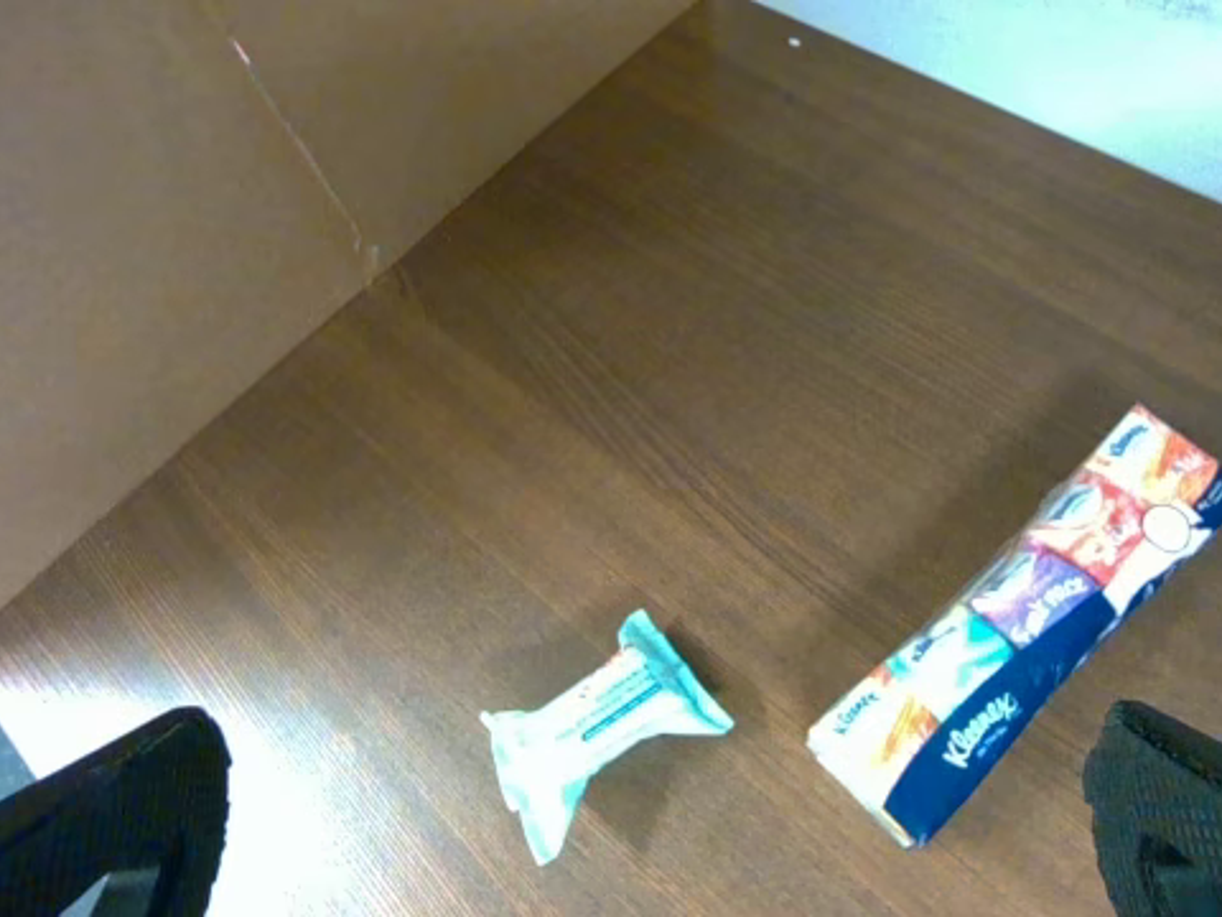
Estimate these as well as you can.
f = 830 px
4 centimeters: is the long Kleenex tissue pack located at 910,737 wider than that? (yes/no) yes
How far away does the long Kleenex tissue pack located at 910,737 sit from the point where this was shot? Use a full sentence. The camera's distance to the long Kleenex tissue pack located at 910,737 comes out to 40.2 centimeters.
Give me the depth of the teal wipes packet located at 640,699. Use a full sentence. Seen from the camera, the teal wipes packet located at 640,699 lies at a depth of 43.7 centimeters.
